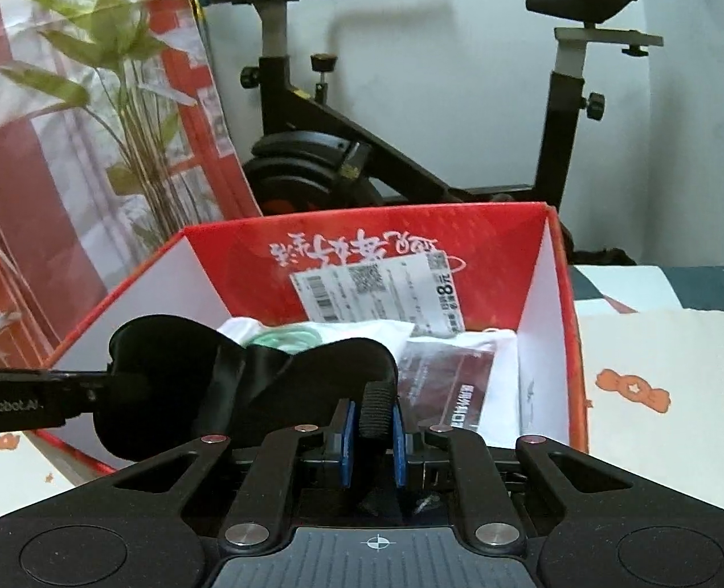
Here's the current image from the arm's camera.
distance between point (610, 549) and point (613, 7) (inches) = 28.2
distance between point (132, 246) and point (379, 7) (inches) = 31.1
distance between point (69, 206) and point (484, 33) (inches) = 35.9
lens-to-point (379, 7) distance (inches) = 34.1
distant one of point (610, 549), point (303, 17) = point (303, 17)
